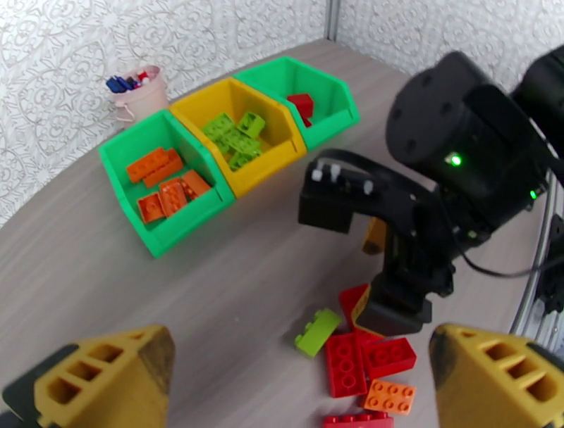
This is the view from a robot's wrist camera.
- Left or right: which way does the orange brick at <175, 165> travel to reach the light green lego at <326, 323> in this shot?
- Right.
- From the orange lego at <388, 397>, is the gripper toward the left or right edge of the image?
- Left.
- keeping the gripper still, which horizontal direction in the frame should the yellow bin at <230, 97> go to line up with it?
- Right.
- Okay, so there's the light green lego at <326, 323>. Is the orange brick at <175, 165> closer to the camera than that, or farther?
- Farther.
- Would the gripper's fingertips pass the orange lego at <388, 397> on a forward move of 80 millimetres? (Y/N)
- Y.
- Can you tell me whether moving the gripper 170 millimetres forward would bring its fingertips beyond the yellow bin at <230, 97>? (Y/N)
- N.
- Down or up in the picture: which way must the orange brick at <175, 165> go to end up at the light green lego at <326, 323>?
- Down.
